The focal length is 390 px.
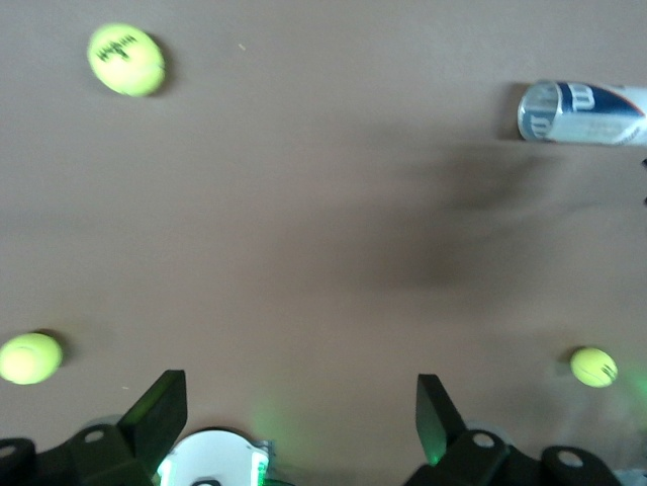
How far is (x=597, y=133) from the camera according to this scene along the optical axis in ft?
1.60

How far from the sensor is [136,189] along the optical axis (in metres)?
0.50

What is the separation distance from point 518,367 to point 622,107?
0.47m

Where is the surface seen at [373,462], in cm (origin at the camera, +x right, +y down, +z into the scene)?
(9.3, 42.6, 77.3)

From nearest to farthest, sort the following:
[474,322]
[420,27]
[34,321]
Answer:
[420,27] < [34,321] < [474,322]

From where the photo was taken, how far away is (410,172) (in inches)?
21.63

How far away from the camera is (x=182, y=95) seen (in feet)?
1.53

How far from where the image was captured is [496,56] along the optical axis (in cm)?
50.6

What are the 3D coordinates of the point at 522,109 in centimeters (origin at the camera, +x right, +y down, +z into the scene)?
(26.7, -18.8, 53.2)

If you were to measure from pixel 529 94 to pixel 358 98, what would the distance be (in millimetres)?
233

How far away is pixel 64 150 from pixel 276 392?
0.47 m

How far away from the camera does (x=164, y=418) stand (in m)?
0.13

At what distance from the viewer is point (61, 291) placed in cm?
53.7

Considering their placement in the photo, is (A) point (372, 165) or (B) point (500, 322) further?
(B) point (500, 322)

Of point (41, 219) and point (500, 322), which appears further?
point (500, 322)

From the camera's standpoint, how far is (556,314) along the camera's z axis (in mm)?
697

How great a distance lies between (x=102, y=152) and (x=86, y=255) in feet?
0.47

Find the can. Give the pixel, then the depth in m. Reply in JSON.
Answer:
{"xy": [583, 112], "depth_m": 0.469}
